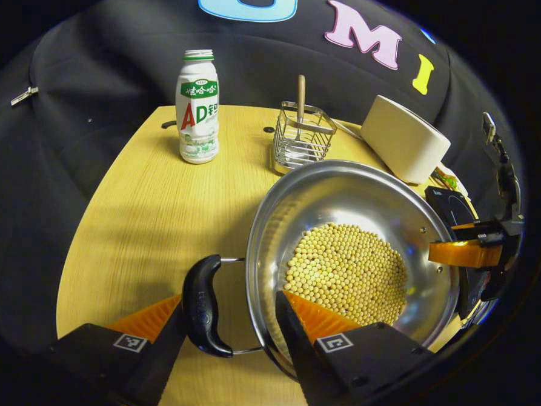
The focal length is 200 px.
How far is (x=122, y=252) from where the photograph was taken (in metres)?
0.16

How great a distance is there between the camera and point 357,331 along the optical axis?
0.07 meters

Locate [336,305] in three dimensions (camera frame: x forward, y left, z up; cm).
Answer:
(17.0, -7.5, -12.0)

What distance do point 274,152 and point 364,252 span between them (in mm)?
222

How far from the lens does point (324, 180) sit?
8.13 inches

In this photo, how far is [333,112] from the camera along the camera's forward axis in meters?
0.62

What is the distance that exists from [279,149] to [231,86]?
377 mm

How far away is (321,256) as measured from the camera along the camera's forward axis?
0.21 meters

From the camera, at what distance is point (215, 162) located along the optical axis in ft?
0.97

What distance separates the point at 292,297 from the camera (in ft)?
0.43

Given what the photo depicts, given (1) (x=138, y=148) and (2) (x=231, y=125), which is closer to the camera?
(1) (x=138, y=148)

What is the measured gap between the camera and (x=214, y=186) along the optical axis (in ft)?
0.84

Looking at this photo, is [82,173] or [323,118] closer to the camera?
[323,118]

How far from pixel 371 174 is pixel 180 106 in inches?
10.30

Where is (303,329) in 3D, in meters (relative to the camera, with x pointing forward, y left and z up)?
(0.087, -0.023, -0.080)

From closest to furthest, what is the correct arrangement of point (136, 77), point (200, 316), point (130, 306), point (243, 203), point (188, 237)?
point (200, 316)
point (130, 306)
point (188, 237)
point (243, 203)
point (136, 77)

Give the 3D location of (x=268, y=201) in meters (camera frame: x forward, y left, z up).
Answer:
(0.152, 0.001, 0.001)

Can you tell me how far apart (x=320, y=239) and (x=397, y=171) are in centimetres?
31.1

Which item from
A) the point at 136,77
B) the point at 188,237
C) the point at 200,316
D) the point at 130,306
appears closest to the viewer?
the point at 200,316

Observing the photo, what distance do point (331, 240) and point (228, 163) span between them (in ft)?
0.66

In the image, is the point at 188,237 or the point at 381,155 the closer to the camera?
the point at 188,237

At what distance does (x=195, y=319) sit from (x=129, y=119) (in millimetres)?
633

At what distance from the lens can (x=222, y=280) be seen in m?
0.17
